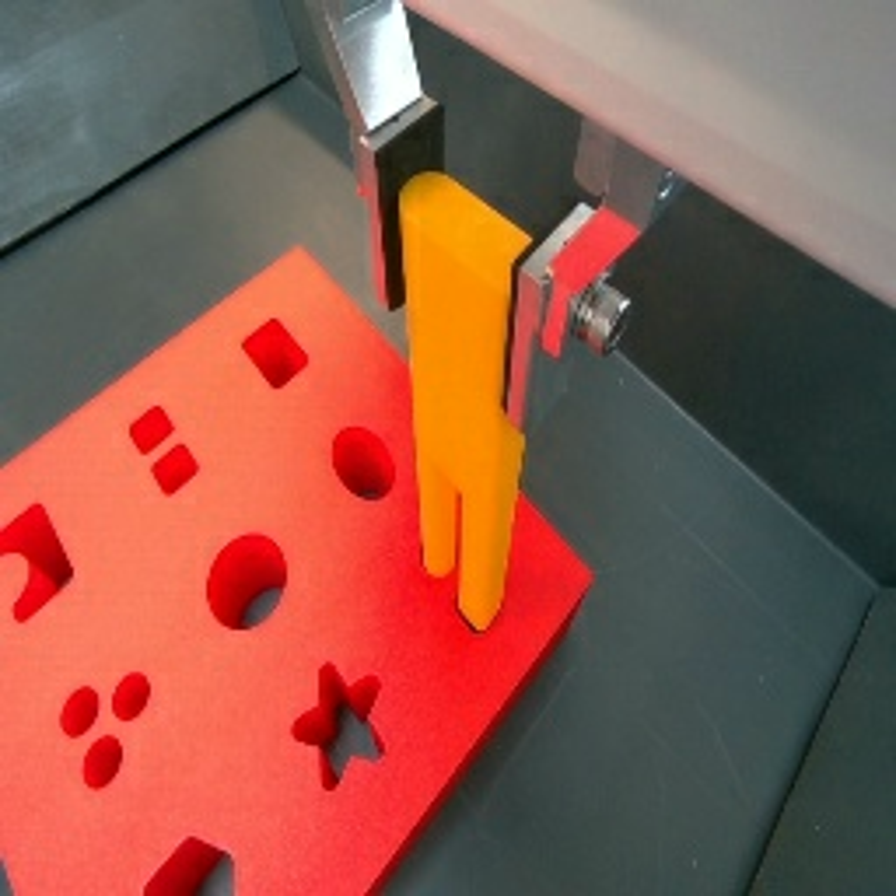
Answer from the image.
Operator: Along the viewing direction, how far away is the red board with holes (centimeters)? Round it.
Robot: In this image, the depth of the red board with holes is roughly 23 cm.
